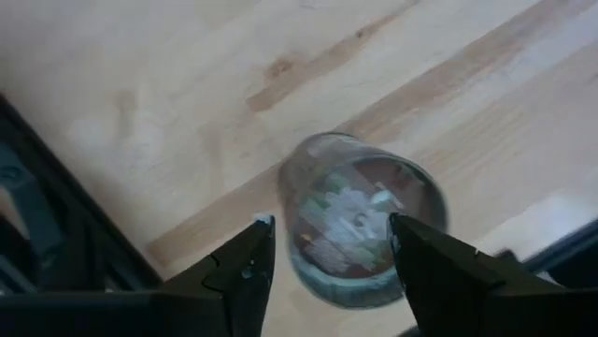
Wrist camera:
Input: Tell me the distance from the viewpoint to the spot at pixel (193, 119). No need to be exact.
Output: Approximately 21 cm.
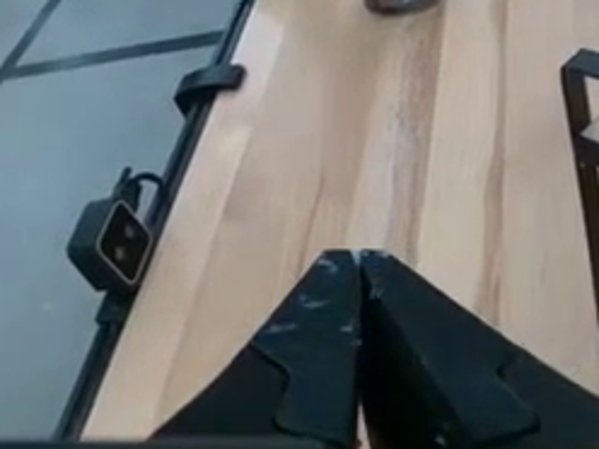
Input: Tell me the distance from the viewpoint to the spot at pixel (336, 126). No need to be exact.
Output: Approximately 56 cm.
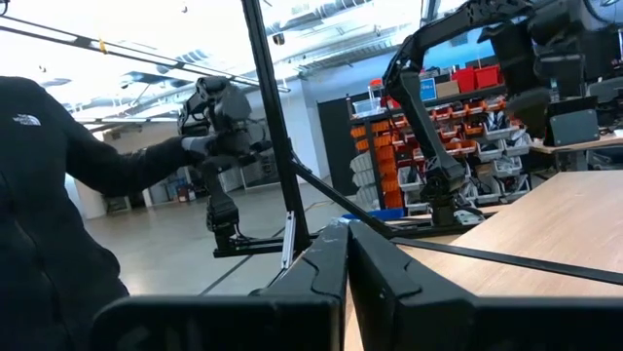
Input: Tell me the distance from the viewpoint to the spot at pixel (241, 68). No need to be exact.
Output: Approximately 528 cm.
